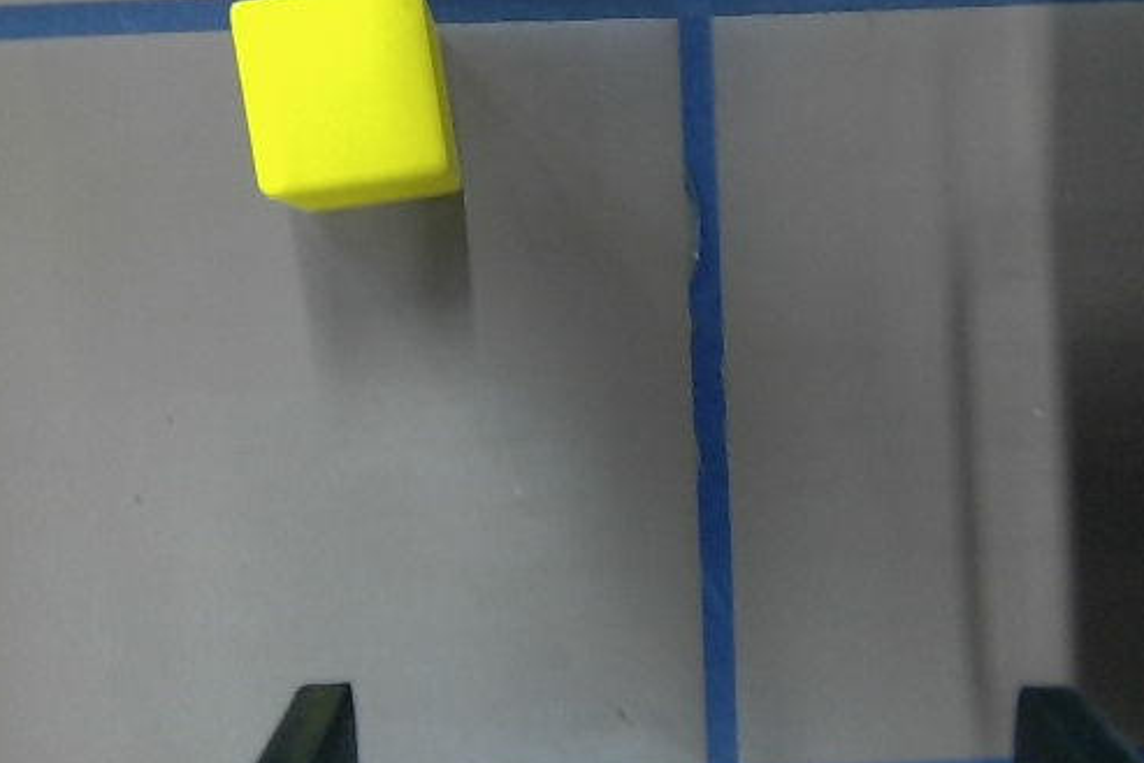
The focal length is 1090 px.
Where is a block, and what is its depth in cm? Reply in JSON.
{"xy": [337, 63], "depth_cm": 28.0}
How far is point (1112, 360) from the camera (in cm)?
34.3
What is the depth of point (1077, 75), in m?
0.335
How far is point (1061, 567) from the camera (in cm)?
34.8
